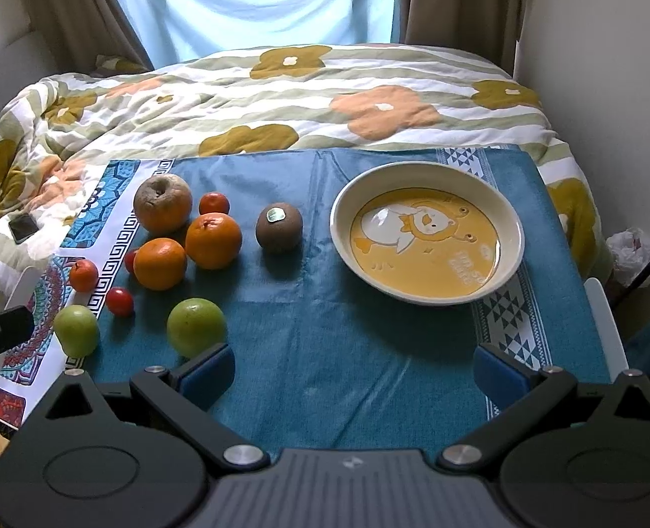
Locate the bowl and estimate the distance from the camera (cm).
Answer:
(426, 179), 42.7 cm

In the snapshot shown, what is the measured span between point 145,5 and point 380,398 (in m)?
1.879

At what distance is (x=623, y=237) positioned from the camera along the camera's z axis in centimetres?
69.7

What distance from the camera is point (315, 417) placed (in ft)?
0.918

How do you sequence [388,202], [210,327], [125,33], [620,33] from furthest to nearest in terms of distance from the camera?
[125,33], [620,33], [388,202], [210,327]

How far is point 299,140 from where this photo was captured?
858 mm

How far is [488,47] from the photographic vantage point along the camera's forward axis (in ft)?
4.203

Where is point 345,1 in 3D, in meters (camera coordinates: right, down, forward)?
(0.070, -1.148, 1.340)

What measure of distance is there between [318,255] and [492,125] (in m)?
0.722

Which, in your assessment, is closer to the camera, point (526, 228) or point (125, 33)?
point (526, 228)

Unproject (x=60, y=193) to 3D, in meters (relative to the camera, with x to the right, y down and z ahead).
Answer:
(-0.751, -0.193, 0.846)

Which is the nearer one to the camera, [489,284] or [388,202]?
[489,284]

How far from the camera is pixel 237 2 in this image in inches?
52.16

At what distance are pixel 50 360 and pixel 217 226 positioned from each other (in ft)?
0.814

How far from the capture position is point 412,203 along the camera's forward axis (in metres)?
0.418

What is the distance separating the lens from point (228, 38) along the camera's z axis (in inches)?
57.30

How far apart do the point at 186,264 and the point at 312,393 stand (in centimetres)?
18.6

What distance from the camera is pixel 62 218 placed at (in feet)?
2.550
